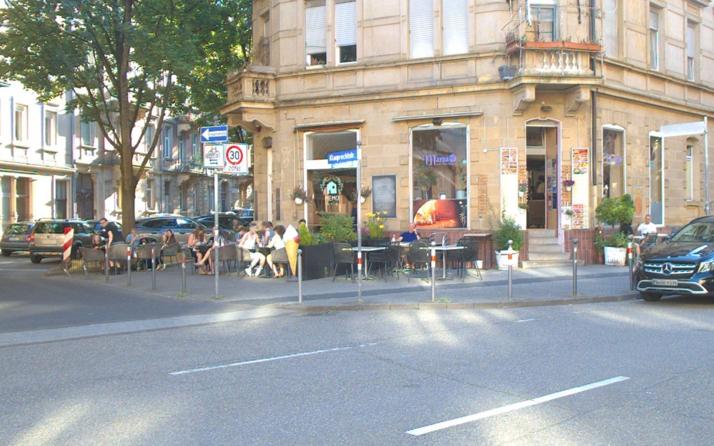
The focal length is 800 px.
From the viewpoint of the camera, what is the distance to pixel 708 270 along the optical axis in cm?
1346

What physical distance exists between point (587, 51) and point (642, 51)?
4437 millimetres

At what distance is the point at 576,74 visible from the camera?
67.4 ft

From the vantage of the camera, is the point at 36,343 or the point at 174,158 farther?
the point at 174,158

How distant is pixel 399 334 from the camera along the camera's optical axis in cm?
1092

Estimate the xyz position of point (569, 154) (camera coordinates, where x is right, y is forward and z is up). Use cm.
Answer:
(580, 2159, 178)

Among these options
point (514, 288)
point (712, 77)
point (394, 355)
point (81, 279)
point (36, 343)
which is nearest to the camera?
point (394, 355)

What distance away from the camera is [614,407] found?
6344 mm

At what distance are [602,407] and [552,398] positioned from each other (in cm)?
51

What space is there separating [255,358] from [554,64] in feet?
46.1

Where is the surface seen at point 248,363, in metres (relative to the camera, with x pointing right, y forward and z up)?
(-1.19, 8.81, -1.48)

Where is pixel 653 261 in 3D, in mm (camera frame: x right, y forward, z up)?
(5287, 14080, -653)

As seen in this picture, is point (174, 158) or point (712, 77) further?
point (174, 158)

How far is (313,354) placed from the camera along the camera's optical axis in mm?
9378

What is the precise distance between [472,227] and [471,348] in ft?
40.8

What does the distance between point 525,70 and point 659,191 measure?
7.88 meters

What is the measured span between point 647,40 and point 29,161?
98.1 feet

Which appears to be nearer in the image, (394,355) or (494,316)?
(394,355)

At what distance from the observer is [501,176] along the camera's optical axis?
70.0 ft

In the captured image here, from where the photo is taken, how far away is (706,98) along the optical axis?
90.9 feet

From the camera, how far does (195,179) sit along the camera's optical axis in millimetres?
61091

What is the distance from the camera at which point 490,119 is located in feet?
70.4

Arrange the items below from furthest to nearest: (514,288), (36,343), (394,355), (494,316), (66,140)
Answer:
(66,140) → (514,288) → (494,316) → (36,343) → (394,355)
